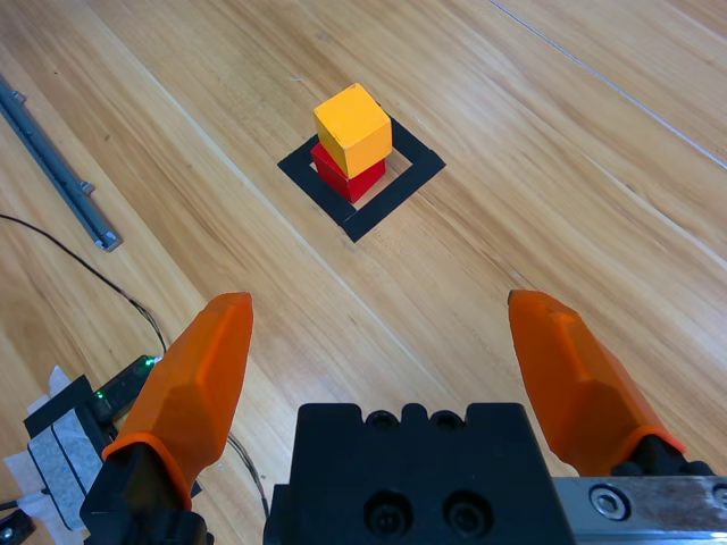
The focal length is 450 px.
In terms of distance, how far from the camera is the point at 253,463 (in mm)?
317

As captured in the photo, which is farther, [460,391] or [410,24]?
[410,24]

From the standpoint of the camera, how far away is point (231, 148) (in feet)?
1.295

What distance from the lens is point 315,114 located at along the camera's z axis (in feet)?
0.994

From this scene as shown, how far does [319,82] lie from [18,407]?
1.206 ft

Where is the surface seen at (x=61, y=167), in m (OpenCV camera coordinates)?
(-0.266, -0.101, 0.389)

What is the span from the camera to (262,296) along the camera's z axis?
352 millimetres

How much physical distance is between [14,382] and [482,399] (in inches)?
14.30

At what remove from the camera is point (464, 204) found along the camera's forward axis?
360mm

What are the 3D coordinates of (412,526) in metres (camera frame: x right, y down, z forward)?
(0.007, 0.034, 0.062)

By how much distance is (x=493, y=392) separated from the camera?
317 mm

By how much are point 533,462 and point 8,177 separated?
1.652 feet

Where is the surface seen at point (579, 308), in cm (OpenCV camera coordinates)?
(16.0, 1.9, 32.8)

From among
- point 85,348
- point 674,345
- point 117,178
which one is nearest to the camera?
point 674,345

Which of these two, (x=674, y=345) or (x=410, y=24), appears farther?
(x=410, y=24)

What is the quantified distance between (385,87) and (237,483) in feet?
1.135

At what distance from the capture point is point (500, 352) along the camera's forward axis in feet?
1.064

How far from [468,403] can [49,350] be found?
0.332m

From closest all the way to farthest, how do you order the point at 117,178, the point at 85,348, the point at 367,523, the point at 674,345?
the point at 367,523 → the point at 674,345 → the point at 85,348 → the point at 117,178

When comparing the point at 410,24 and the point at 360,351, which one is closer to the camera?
the point at 360,351

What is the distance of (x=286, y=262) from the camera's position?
359mm

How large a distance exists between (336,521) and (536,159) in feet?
1.187

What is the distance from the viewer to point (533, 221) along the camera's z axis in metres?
0.350
